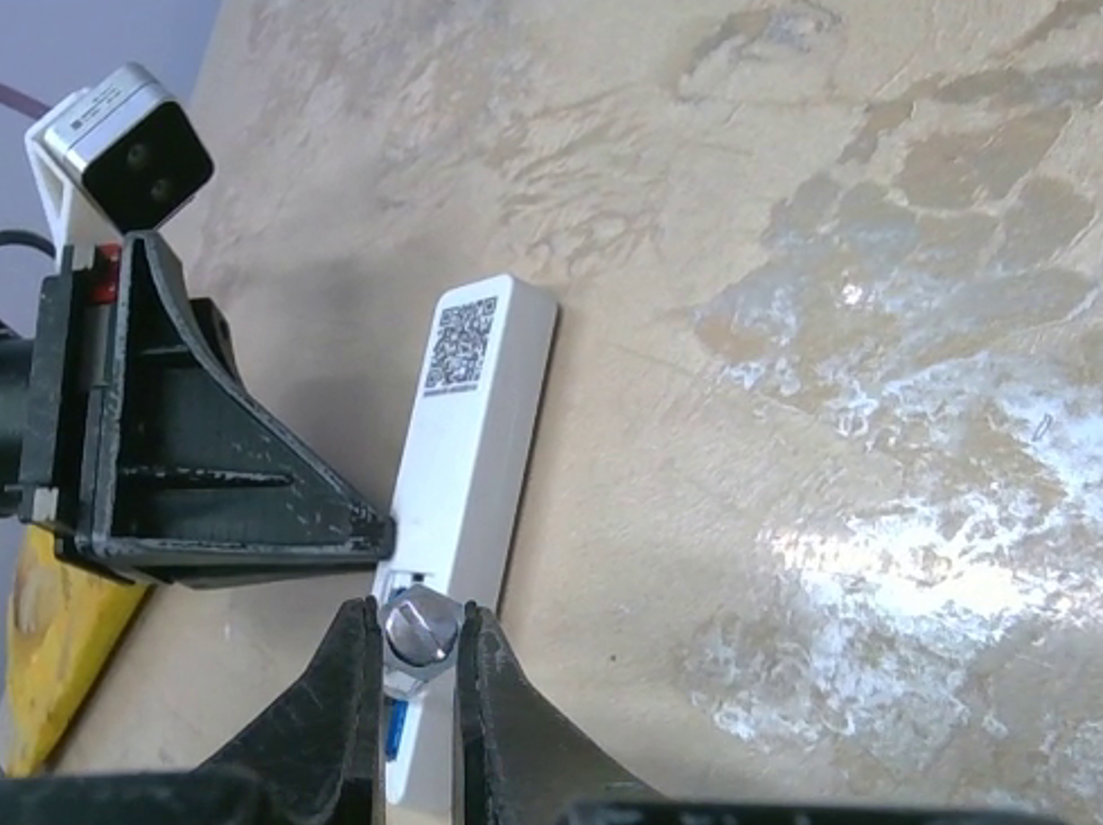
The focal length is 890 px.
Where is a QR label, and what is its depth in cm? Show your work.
Location: (456, 361)
Edge pixels: (449, 393), (470, 303)
Size in pixels = √((470 - 449)² + (393 - 303)²) = 92 px
True size ≈ 2.7 cm
Distance = focal length × true size / size in pixels = 890 × 2.7 / 92 = 26.1 cm
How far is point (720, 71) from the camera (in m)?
0.23
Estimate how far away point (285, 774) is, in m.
0.08
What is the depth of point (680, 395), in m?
0.22
